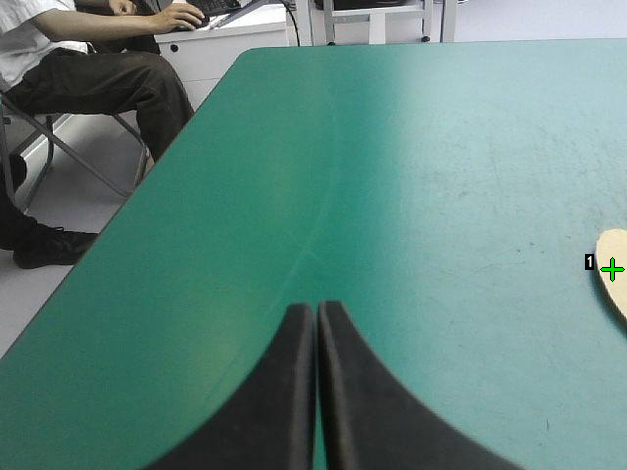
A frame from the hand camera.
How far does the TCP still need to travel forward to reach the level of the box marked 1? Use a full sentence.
The forward offset of the box marked 1 from the gripper's fingertips along the tool axis is 20.7 cm.
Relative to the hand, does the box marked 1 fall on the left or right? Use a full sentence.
The box marked 1 is positioned to the gripper's right.
